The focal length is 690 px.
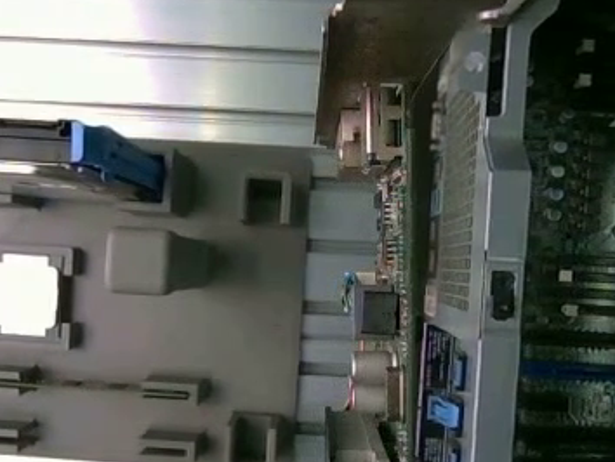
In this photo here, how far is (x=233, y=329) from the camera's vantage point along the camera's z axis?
1.437 ft

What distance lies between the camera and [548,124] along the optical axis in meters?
0.422

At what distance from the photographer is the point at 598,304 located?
0.414 m

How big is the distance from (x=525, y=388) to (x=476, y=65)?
0.716 feet

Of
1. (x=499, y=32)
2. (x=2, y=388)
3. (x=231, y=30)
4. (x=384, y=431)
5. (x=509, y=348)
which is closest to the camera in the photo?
(x=384, y=431)

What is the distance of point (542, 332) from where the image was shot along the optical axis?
0.415 metres

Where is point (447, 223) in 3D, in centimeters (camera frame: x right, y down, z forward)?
(7.5, -0.4, 36.6)

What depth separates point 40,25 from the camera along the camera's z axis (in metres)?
0.458

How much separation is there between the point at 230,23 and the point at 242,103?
0.051 m

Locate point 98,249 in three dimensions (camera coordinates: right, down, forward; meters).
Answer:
(-0.134, 0.012, 0.442)

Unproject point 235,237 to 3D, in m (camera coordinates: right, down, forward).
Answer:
(-0.046, 0.005, 0.441)

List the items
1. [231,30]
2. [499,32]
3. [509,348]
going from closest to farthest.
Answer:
1. [509,348]
2. [499,32]
3. [231,30]

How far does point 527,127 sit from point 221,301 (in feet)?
0.718

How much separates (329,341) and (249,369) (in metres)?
0.055

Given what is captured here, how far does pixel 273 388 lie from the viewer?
0.436m

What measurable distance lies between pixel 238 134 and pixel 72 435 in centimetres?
22.2

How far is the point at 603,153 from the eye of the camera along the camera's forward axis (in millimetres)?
419

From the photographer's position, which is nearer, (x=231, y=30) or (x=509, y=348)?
(x=509, y=348)

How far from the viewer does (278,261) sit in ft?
1.439

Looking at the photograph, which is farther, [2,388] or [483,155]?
[2,388]

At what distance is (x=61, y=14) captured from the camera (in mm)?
458

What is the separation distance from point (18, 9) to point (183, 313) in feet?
0.732

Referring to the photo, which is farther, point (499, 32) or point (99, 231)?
point (99, 231)
